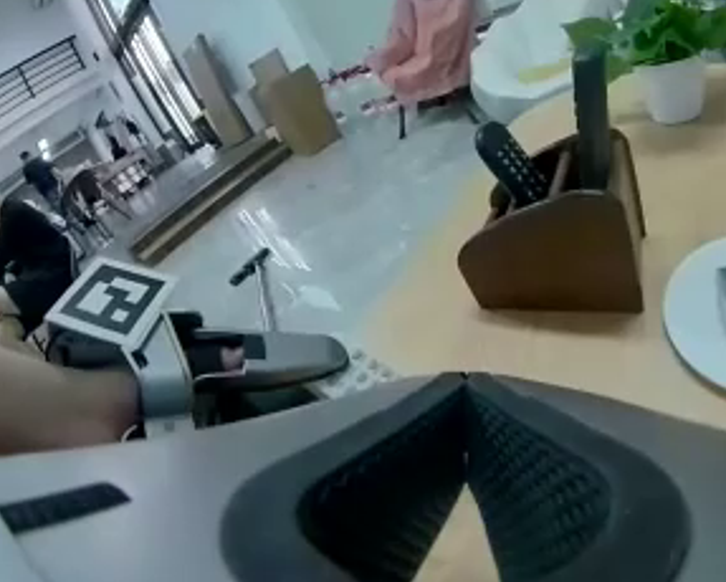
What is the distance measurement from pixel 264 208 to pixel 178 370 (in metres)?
2.641

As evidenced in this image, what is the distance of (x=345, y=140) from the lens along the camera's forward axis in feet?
10.192

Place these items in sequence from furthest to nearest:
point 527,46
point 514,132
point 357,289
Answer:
point 527,46
point 357,289
point 514,132

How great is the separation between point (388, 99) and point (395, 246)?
65.15 inches

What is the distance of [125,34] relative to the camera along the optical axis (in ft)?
17.423

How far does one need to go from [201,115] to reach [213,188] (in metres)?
2.186

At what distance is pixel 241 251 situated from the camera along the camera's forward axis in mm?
2305

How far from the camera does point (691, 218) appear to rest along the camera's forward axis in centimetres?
27.8

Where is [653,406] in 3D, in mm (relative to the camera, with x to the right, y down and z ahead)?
(186, 89, 215)

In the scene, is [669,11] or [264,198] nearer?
[669,11]

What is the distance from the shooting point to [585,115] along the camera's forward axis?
0.206 m

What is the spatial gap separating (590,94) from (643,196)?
0.213m

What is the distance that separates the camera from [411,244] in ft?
4.646

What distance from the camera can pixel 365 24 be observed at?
8.605ft

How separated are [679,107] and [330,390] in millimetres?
530

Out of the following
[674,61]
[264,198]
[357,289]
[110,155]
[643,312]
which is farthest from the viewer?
[110,155]

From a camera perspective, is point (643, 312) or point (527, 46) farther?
point (527, 46)

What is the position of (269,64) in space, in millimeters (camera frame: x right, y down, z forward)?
(-1020, -2137, 3385)

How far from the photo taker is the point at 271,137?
12.708 ft

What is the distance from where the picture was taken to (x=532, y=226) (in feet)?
0.844

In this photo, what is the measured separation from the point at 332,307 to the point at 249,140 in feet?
11.346

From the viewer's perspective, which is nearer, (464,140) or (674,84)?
(674,84)

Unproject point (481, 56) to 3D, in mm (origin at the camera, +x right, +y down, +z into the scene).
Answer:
(583, -1205, 1669)
